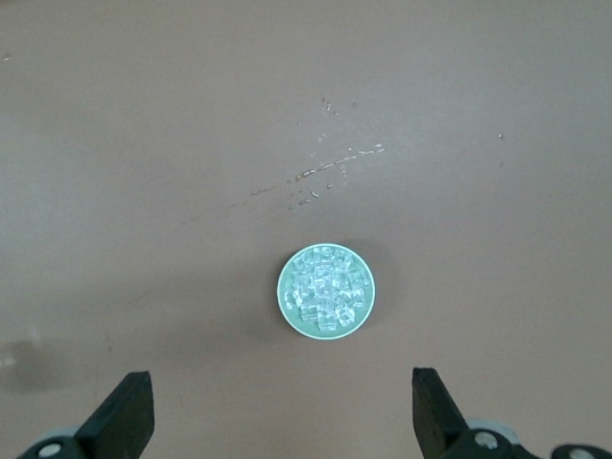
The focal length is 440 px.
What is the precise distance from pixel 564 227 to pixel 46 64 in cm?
80.5

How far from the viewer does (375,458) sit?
2.243ft

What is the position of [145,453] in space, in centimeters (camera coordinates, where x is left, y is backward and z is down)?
(24.8, -68.9, 34.7)

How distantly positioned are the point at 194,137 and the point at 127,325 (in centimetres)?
30.1

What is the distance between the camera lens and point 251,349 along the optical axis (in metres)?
0.672

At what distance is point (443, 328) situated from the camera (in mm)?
664

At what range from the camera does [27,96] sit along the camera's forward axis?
25.47 inches

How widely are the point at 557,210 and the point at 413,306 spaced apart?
25.9 centimetres

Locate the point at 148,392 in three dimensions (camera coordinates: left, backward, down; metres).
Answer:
(0.054, -0.152, 0.056)

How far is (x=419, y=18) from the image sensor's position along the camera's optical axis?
626 mm

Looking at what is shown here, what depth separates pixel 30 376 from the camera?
0.683m

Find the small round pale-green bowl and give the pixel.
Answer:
(326, 291)

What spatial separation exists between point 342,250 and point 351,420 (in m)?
0.273

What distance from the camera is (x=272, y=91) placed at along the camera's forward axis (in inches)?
25.18

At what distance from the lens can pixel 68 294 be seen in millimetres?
671
